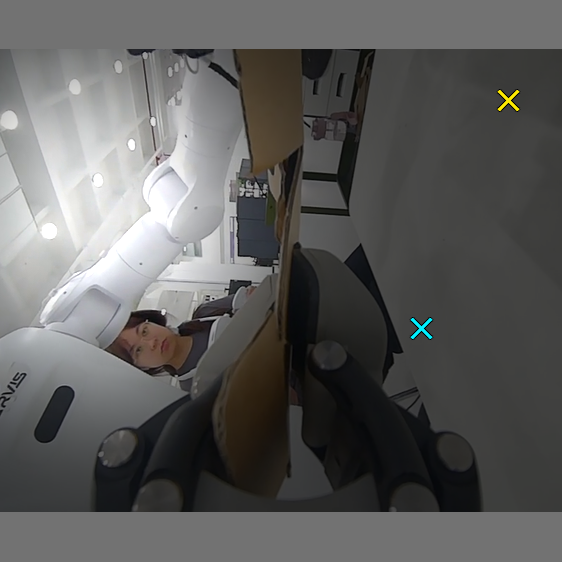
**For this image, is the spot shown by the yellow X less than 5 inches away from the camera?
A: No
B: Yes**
A

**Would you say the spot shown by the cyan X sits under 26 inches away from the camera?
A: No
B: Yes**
B

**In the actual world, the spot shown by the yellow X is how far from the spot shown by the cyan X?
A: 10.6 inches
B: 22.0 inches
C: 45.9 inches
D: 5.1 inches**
A

